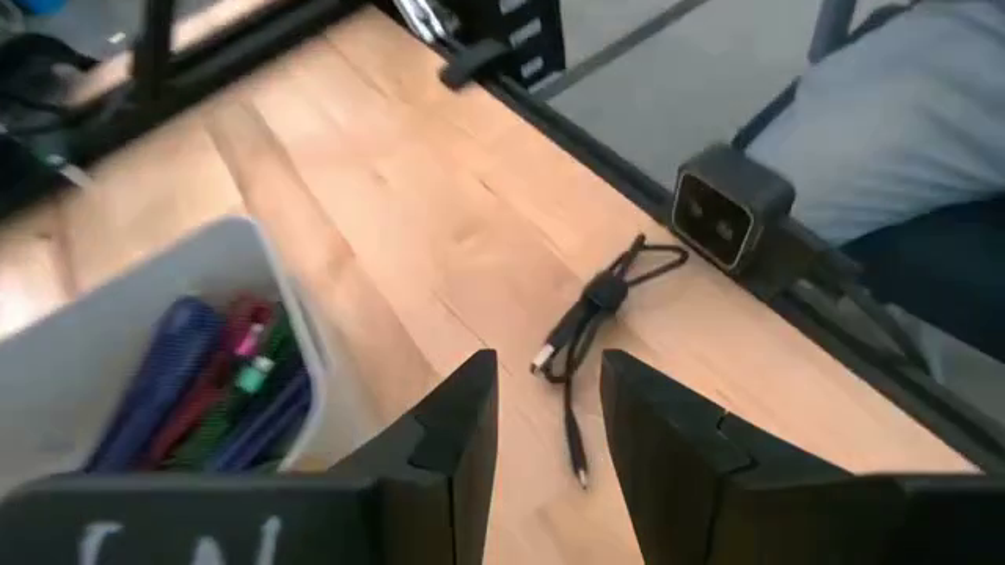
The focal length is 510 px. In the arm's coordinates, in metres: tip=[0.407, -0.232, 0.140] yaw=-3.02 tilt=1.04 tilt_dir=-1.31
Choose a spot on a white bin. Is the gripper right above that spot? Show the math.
White bin: pixel (71, 358)
Going straight down, the gripper lands at: (605, 526)
Offset right in the picture ≈ -0.247 m
Offset up in the picture ≈ 0.072 m
Picture right, in the arm's axes = (cos(yaw), sin(yaw)) = (cos(-3.02), sin(-3.02)) = (-0.993, -0.121)
Picture up, in the arm's axes = (-sin(yaw), cos(yaw)) = (0.121, -0.993)
Move = offset right * picture right + offset up * picture up = -0.247 * (-0.993, -0.121) + 0.072 * (0.121, -0.993) = (0.254, -0.042) m
Target = tip + move = (0.407, -0.232) + (0.254, -0.042) = (0.661, -0.274) m
Length of the move = sqrt(0.254^2 + (-0.042)^2) = 0.257 m
Lined up (within 0.02 m)? 0.257 >= 0.02, so no
